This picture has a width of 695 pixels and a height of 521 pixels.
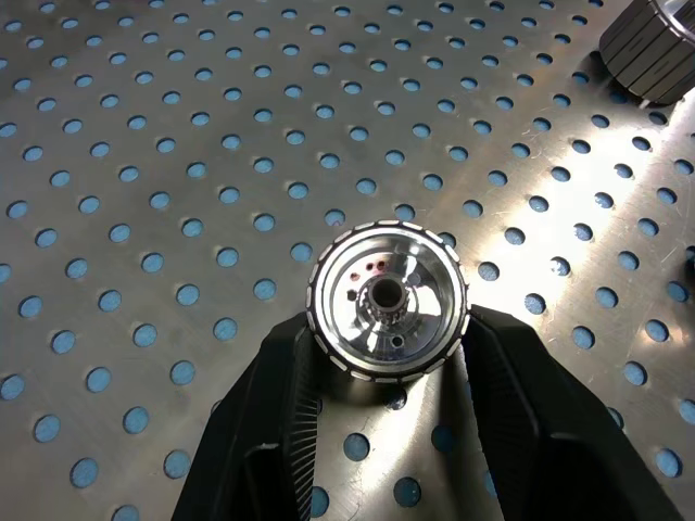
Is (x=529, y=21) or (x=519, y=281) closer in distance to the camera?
(x=519, y=281)

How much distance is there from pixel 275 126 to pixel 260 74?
26 millimetres

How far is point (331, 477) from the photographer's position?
98mm

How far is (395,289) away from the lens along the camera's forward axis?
0.334 feet

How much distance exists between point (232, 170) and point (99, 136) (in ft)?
0.162

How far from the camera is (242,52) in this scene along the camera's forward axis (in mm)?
162

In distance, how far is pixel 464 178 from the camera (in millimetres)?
139

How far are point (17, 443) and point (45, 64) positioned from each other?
0.135 metres

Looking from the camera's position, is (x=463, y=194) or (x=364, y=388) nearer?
(x=364, y=388)

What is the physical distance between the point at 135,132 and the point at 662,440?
0.586 feet

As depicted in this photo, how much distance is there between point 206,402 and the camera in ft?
0.353

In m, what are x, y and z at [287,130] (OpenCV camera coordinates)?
(-0.021, -0.045, 0.146)

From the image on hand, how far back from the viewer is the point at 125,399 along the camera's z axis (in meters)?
0.108

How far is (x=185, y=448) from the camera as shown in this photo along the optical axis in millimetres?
103

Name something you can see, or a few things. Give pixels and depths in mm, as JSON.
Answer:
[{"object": "roller", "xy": [387, 300], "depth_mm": 102}]

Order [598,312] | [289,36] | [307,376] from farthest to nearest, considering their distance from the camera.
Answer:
1. [289,36]
2. [598,312]
3. [307,376]

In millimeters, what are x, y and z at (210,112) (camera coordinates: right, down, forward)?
(-48, -53, 149)

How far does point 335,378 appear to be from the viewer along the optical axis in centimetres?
10.9
